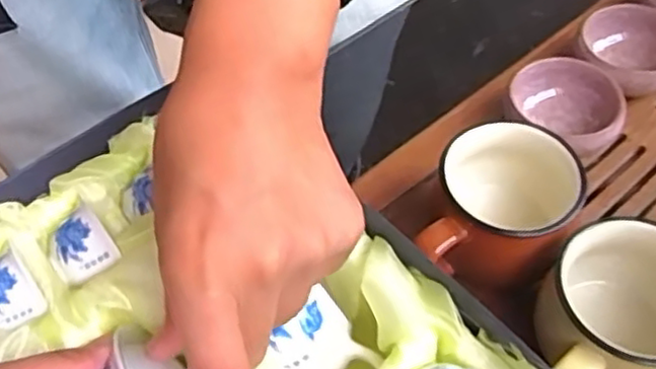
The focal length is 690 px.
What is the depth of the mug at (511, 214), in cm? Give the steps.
Edge pixels: (537, 125), (460, 279)
True span ≈ 8.9 cm
Span in the image = sqrt((537 - 460)^2 + (279 - 125)^2) = 172 px
Depth = focal length * true span / span in the image = 690 * 8.9 / 172 = 35.7 cm
